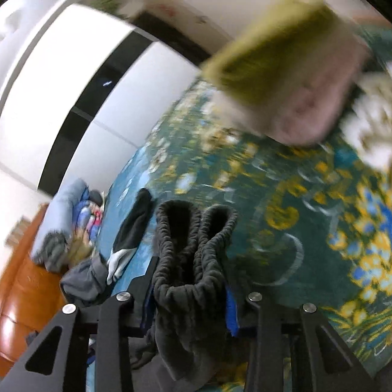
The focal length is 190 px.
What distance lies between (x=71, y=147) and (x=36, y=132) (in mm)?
501

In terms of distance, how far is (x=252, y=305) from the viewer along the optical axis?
6.6 cm

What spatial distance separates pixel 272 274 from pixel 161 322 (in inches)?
5.22

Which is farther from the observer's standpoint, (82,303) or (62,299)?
(62,299)

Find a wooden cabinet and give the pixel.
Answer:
[17,302]

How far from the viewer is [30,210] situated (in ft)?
4.485

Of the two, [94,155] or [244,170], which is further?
[94,155]

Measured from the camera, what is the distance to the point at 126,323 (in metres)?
0.058

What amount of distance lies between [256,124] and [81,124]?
187.5 cm

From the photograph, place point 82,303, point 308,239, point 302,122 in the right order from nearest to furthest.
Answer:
point 308,239 < point 302,122 < point 82,303

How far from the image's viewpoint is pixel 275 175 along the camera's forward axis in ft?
0.762

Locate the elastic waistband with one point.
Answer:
(192,240)

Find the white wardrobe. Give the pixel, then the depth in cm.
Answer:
(93, 90), 138.2 cm

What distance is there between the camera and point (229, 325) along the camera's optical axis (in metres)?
0.063

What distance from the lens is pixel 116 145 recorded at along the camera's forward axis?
1709mm

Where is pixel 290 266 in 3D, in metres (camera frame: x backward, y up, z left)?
(-0.161, -0.068, -0.096)

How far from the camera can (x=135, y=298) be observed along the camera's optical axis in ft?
0.239

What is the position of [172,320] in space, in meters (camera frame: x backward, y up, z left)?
(-0.085, -0.068, 0.012)

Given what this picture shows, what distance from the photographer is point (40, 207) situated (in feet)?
4.814

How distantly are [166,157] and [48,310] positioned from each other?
1207mm
